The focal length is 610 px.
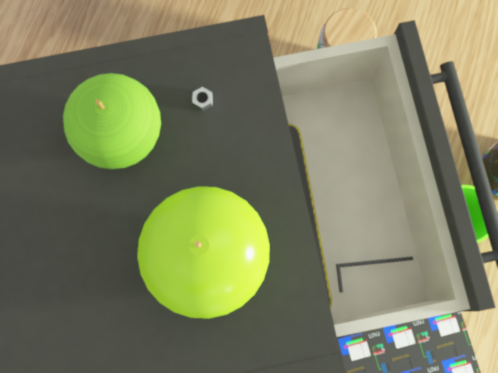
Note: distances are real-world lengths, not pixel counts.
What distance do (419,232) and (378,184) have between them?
0.181 feet

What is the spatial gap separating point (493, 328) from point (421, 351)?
0.106m

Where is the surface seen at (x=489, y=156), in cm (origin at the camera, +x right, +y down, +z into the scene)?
(31.1, -3.9, 79.0)

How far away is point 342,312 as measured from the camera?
1.583 ft

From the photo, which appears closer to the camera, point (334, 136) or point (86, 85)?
point (86, 85)

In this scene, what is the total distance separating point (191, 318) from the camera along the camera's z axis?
389 mm

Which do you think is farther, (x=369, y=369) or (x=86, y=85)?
(x=369, y=369)

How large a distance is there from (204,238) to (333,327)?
11.5cm

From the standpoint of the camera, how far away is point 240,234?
0.334 meters

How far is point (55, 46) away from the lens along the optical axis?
0.864 metres

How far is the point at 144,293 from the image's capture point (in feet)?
1.287

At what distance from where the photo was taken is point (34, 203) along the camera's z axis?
1.328 feet

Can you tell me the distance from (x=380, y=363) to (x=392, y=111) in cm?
39.1

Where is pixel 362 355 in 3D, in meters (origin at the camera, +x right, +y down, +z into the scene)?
(0.140, 0.208, 0.753)

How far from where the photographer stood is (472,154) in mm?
461

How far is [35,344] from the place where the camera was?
38.6cm

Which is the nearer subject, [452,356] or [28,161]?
[28,161]
